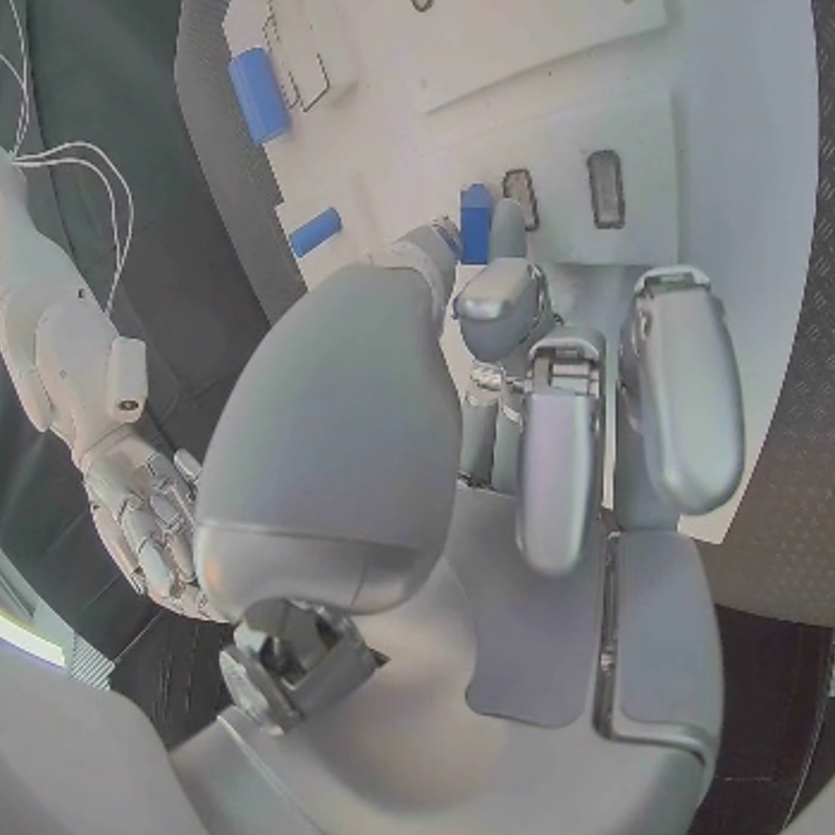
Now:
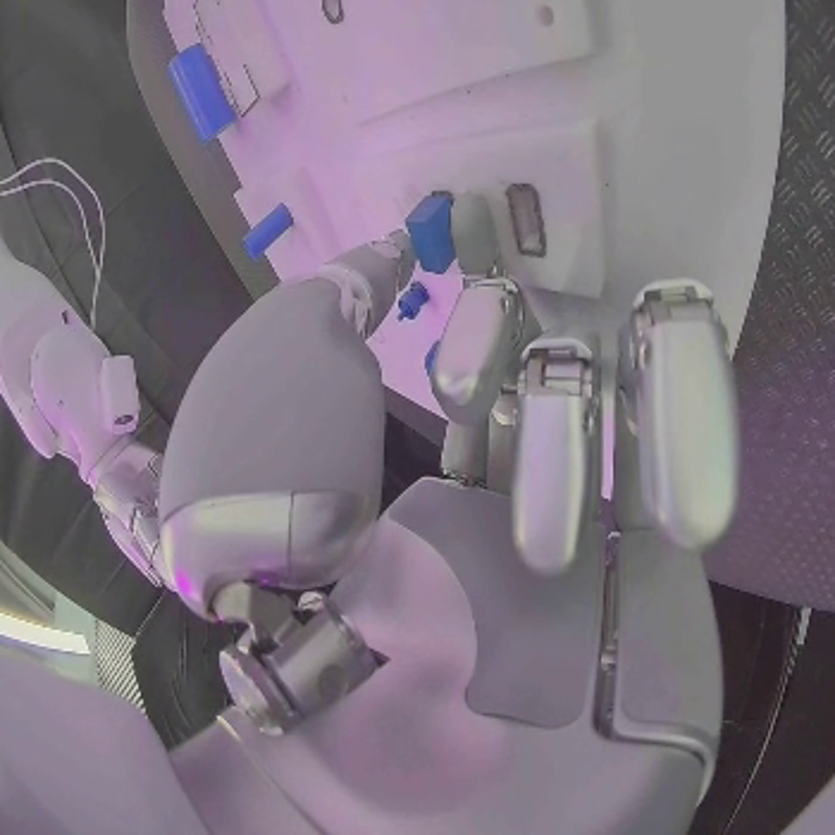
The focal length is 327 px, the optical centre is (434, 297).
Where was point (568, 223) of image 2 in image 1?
[646, 190]
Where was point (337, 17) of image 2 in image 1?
[425, 5]
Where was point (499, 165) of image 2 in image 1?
[580, 137]
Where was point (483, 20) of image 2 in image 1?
[571, 0]
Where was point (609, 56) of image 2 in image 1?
[678, 32]
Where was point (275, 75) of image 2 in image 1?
[346, 70]
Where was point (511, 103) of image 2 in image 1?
[591, 81]
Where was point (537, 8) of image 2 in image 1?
out of view
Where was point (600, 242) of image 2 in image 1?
[675, 207]
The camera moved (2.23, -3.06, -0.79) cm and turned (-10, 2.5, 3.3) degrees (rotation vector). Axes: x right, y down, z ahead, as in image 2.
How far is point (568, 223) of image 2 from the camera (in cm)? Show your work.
In image 1: (646, 190)
Lens distortion: too large to triangulate
Depth ≈ 10.0 cm
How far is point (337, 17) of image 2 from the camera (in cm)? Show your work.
In image 1: (425, 5)
Lens distortion: too large to triangulate
Depth ≈ 10.5 cm
